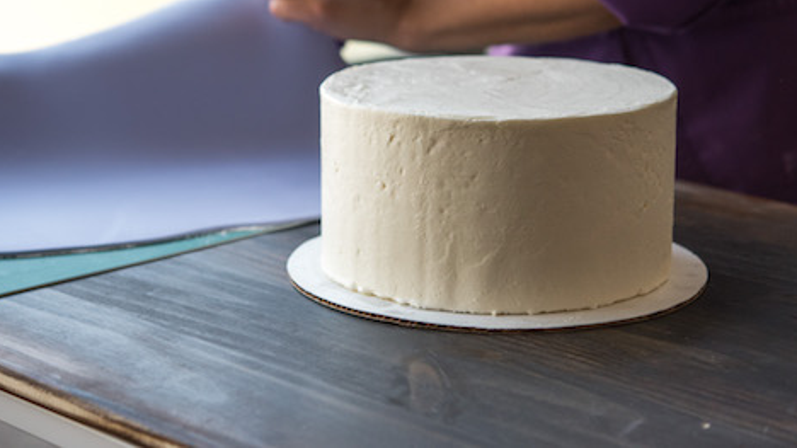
Can you estimate how wide the white frosted cake at <498, 183> actually is? Use centimeters. Looks like 20.6 centimeters.
wondering how long the round cake board at <438, 319> is
Use centimeters. I make the round cake board at <438, 319> about 23.9 centimeters.
